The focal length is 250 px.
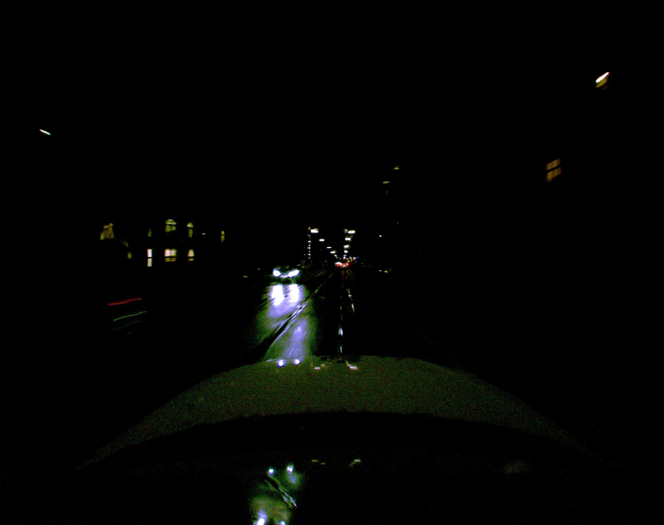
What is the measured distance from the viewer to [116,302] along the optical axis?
470 cm

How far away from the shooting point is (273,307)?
8.43 meters

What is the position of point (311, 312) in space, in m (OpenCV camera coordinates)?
(-0.78, 1.57, 7.65)

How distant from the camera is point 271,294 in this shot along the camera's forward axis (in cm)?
1228

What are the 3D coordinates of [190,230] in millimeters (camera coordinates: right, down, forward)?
(-18995, -3946, 32233)

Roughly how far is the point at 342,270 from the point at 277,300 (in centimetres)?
4979

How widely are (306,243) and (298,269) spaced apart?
130 ft

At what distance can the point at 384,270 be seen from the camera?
2963 centimetres

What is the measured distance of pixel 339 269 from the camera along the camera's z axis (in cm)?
5964

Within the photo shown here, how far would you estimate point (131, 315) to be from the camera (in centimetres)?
500

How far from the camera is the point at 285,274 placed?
68.9ft

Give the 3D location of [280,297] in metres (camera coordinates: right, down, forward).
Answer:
(-2.50, 1.60, 11.08)

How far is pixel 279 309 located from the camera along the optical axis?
808cm

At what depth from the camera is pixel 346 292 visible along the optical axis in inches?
493

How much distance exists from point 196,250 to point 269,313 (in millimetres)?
30704
